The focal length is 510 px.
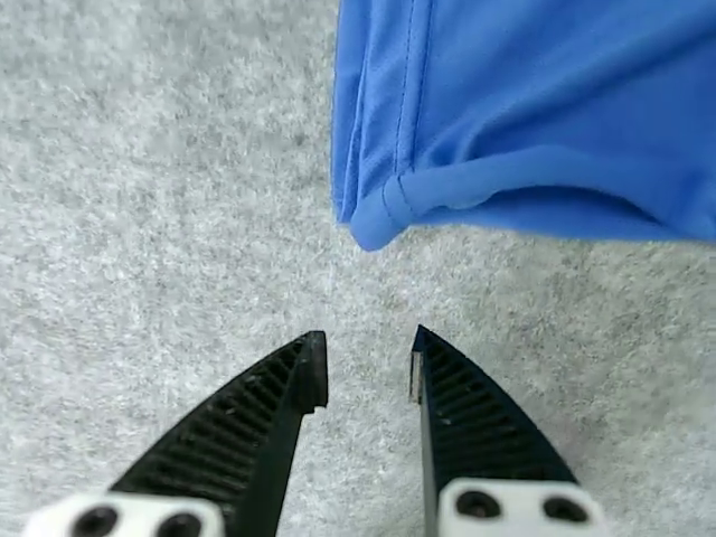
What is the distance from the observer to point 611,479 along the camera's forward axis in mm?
239

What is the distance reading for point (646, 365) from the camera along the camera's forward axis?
0.684 ft

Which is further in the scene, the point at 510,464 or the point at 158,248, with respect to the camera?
the point at 158,248

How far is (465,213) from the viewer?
16.6cm

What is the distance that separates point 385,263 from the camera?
19.0 cm

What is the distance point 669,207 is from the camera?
16.6cm

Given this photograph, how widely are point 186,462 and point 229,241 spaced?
0.11 m

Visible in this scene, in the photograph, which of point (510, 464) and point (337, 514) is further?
point (337, 514)

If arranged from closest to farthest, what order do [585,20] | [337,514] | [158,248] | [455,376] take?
1. [455,376]
2. [585,20]
3. [158,248]
4. [337,514]

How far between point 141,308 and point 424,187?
12.3 cm

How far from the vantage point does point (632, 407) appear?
0.22 m

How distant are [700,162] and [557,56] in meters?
0.06

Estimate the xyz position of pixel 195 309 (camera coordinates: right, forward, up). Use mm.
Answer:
(-58, 197, -18)

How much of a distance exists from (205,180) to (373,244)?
0.07 metres

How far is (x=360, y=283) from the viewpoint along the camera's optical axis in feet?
0.63

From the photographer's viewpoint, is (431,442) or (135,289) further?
(135,289)

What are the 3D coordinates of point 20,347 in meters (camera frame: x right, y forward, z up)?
(-0.133, 0.209, -0.034)

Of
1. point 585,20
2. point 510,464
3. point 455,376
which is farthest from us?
point 585,20

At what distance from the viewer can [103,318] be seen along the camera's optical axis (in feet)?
0.66

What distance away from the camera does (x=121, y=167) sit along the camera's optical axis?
172mm

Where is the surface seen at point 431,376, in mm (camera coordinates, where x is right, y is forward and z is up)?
(19, 112, -25)

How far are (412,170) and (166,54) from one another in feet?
0.27

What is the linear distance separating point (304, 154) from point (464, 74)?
5.6 centimetres
